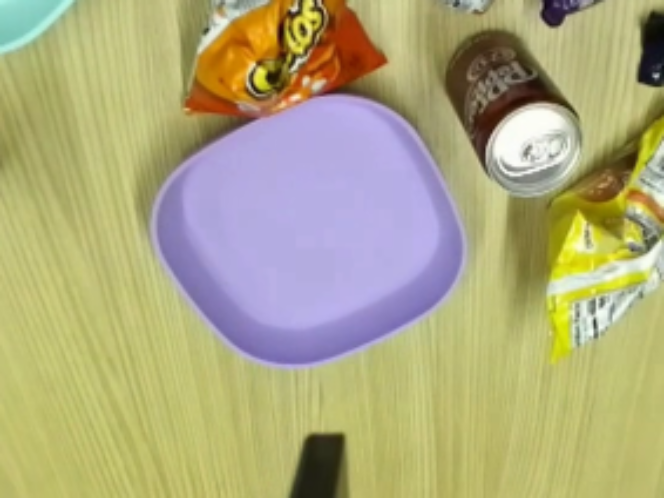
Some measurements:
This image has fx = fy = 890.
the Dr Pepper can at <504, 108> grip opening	52 mm
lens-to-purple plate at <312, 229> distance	592 mm
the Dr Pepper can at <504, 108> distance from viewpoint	457 mm
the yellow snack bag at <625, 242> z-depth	579 mm
